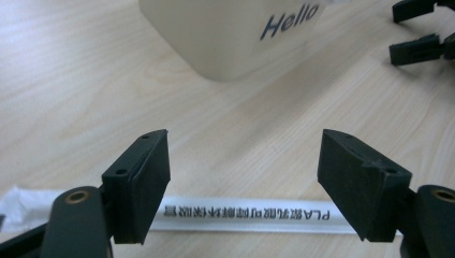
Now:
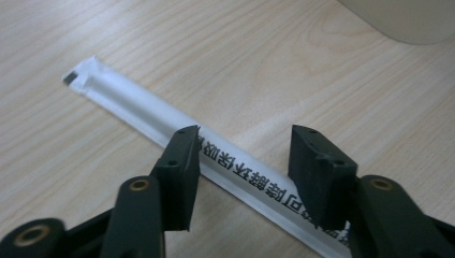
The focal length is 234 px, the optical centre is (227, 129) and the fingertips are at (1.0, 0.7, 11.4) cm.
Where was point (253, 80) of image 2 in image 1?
[95, 98]
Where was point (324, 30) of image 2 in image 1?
[158, 68]
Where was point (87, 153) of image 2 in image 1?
out of view
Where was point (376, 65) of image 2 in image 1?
[187, 92]
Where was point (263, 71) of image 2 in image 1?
[104, 93]
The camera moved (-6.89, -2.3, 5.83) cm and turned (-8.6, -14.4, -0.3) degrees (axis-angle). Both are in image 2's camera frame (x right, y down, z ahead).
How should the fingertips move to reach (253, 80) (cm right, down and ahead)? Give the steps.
In image 1: (95, 98)
Lens distortion: small
Without the rotation = (95, 98) rotated by (8.6, 14.4, 0.3) degrees = (162, 66)
Parallax in x = 162 − 253 = -91 px
Pixels from centre = 162 − 227 = -65 px
Depth = (focal length × move right − pixels from centre × move ahead) ÷ parallax = (234 × (-6.89) − (-65) × 5.83) ÷ (-91) = (-1612.26 − (-378.95)) ÷ (-91) = -1233.31 ÷ (-91) = 13.6 cm
Right of the camera = (x − centre x) × depth ÷ focal length = (253 − 227) × 13.6 ÷ 234 = 1.5 cm
Down from the camera = (y − centre y) × depth ÷ focal length = (80 − 129) × 13.6 ÷ 234 = -2.8 cm
From the fingertips = (right, down, depth) − fingertips = (1.5, -2.8, 13.6) − (1.0, 0.7, 11.4) = (0.5, -3.5, 2.2) cm
Would the fingertips close on that exact spot? no
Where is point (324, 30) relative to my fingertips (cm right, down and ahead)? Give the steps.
In image 1: (158, 68)
Lens distortion: small
Without the rotation = (158, 68) rotated by (8.6, 14.4, 0.3) degrees = (217, 32)
Parallax in x = 217 − 324 = -107 px
Pixels from centre = 217 − 227 = -10 px
Depth = (focal length × move right − pixels from centre × move ahead) ÷ parallax = (234 × (-6.89) − (-10) × 5.83) ÷ (-107) = (-1612.26 − (-58.3)) ÷ (-107) = -1553.96 ÷ (-107) = 14.5 cm
Right of the camera = (x − centre x) × depth ÷ focal length = (324 − 227) × 14.5 ÷ 234 = 6.0 cm
Down from the camera = (y − centre y) × depth ÷ focal length = (30 − 129) × 14.5 ÷ 234 = -6.1 cm
From the fingertips = (right, down, depth) − fingertips = (6.0, -6.1, 14.5) − (1.0, 0.7, 11.4) = (5.0, -6.8, 3.1) cm
Would the fingertips close on that exact spot? no
